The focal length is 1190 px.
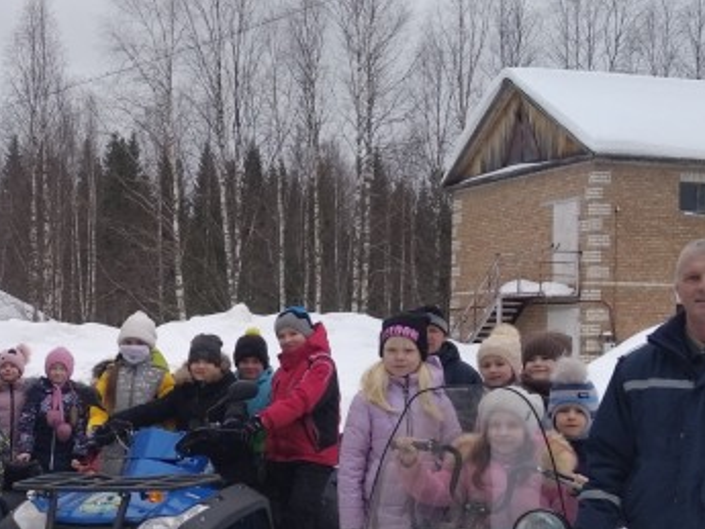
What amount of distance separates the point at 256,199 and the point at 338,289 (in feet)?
14.8

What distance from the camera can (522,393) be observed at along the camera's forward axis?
370cm

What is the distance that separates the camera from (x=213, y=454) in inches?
212

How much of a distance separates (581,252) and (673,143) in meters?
3.27

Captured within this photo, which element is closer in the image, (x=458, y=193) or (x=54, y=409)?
(x=54, y=409)

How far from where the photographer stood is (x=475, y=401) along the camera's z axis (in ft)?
12.1

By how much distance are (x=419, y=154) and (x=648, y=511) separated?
130ft

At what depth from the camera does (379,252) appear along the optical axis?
4297cm

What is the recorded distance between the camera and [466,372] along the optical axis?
19.9ft

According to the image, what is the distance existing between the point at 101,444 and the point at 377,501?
2.49m

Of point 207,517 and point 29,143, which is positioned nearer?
point 207,517

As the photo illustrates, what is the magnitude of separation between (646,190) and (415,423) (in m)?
26.7

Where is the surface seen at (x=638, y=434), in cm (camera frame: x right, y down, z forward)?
(82, 50, 356)

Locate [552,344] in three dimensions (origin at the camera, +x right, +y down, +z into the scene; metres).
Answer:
(0.92, 0.38, 5.71)

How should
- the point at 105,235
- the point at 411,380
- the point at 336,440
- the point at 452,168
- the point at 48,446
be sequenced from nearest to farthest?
the point at 411,380 → the point at 336,440 → the point at 48,446 → the point at 452,168 → the point at 105,235

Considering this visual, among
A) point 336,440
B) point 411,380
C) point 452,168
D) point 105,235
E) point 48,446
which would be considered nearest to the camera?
point 411,380

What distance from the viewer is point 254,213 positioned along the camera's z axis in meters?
34.4

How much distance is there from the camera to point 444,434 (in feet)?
11.9

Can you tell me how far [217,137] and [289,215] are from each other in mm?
9207

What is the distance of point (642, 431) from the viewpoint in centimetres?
354

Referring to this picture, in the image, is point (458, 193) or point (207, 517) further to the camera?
point (458, 193)

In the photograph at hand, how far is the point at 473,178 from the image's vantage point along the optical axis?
110ft

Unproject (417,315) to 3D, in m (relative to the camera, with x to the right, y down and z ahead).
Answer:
(0.28, 0.23, 5.32)
